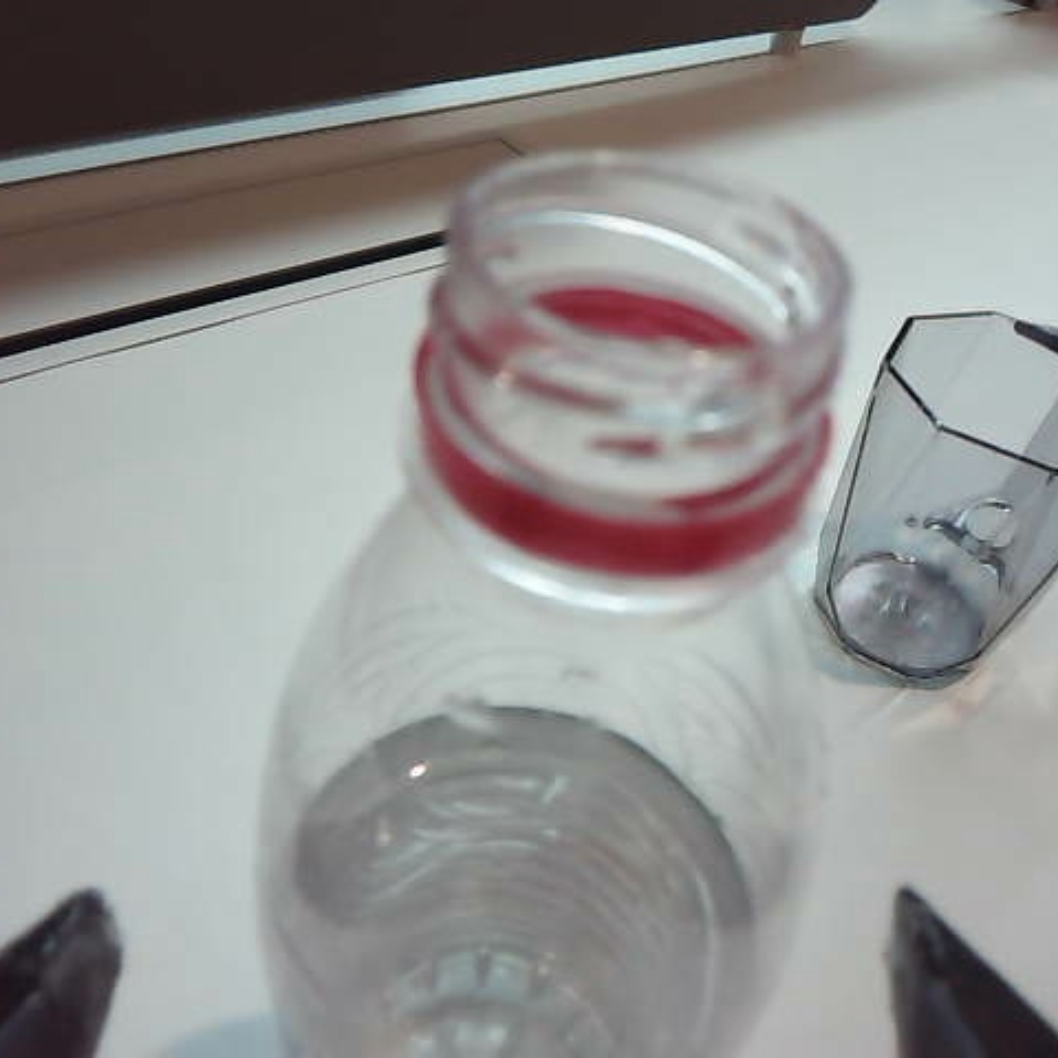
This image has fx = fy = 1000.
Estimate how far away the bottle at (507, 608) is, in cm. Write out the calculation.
Actual size ≈ 15.7 cm
Edge pixels: (329, 597), (791, 626)
Size in the image = sqrt((791 - 329)^2 + (626 - 597)^2) = 463 px
Depth = focal length * actual size / size in the image = 1000 * 15.7 / 463 = 33.9 cm
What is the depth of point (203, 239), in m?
0.482
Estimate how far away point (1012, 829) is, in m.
0.299
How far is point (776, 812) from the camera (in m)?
0.293
